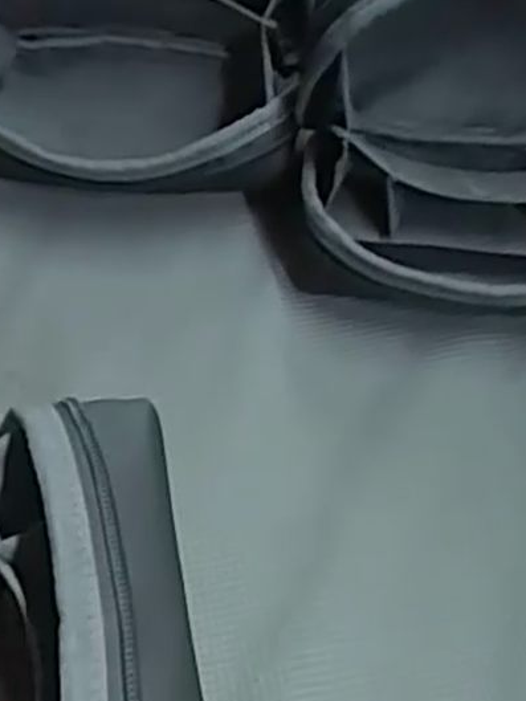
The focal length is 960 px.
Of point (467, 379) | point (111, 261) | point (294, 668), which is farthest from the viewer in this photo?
point (111, 261)

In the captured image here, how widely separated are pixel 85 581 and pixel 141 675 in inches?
1.01

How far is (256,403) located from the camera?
1.339ft

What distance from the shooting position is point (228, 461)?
1.280 feet

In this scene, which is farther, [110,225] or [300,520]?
[110,225]

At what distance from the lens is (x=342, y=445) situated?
393mm

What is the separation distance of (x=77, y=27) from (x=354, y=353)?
0.22m

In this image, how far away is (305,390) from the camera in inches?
16.12

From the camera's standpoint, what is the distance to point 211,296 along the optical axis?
0.45 m

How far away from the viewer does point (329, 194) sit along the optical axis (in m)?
0.42

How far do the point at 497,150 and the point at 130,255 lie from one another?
181 millimetres

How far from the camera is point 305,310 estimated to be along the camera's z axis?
43.9 cm

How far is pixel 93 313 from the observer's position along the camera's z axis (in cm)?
44.7

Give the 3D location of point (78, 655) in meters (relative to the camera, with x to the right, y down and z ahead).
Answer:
(-0.041, 0.069, 0.215)

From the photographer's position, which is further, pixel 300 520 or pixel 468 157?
pixel 468 157

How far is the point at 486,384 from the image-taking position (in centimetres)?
40.6

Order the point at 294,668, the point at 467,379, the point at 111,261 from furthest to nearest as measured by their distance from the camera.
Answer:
1. the point at 111,261
2. the point at 467,379
3. the point at 294,668

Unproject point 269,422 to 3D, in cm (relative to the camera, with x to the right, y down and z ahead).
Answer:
(0.3, 3.0, 40.1)

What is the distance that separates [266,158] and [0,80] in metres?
0.15

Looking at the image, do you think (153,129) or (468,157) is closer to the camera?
(468,157)

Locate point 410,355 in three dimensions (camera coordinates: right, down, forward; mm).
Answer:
(65, 2, 419)

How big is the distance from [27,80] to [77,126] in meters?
0.04

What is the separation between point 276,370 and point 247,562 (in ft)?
0.30
